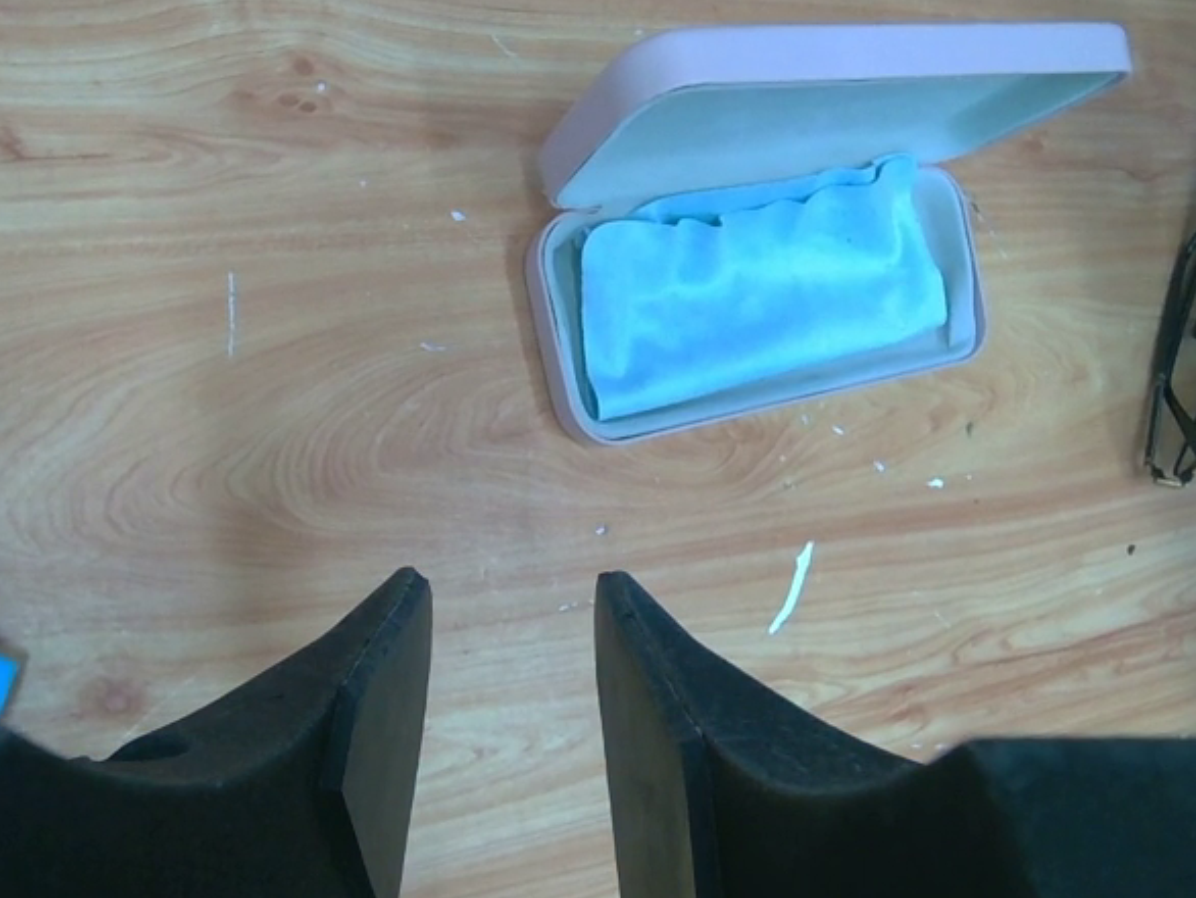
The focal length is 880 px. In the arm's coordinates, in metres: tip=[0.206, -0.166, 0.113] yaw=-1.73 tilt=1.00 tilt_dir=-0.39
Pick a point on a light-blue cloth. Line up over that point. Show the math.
Light-blue cloth: pixel (741, 292)
Spot straight below the gripper: (386, 569)
Gap right in the image ~ 0.107 m
Gap up in the image ~ 0.088 m
Image right, in the arm's axes = (cos(yaw), sin(yaw)) = (cos(-1.73), sin(-1.73)) = (-0.159, -0.987)
Image up, in the arm's axes = (-sin(yaw), cos(yaw)) = (0.987, -0.159)
Move = gap right * image right + gap up * image up = 0.107 * (-0.159, -0.987) + 0.088 * (0.987, -0.159) = (0.070, -0.120) m
Goal = tip + move = (0.206, -0.166) + (0.070, -0.120) = (0.276, -0.286) m
Distance to move = sqrt(0.070**2 + (-0.120)**2) = 0.139 m
Lined up before the move (within 0.02 m)? 0.139 >= 0.02, so no
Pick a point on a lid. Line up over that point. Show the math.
Lid: pixel (729, 107)
Spot straight below the gripper: (386, 569)
Gap right in the image ~ 0.067 m
Gap up in the image ~ 0.115 m
Image right, in the arm's axes = (cos(yaw), sin(yaw)) = (cos(-1.73), sin(-1.73)) = (-0.159, -0.987)
Image up, in the arm's axes = (-sin(yaw), cos(yaw)) = (0.987, -0.159)
Move = gap right * image right + gap up * image up = 0.067 * (-0.159, -0.987) + 0.115 * (0.987, -0.159) = (0.103, -0.084) m
Goal = tip + move = (0.206, -0.166) + (0.103, -0.084) = (0.309, -0.250) m
Distance to move = sqrt(0.103**2 + (-0.084)**2) = 0.133 m
Lined up before the move (within 0.02 m)? 0.133 >= 0.02, so no
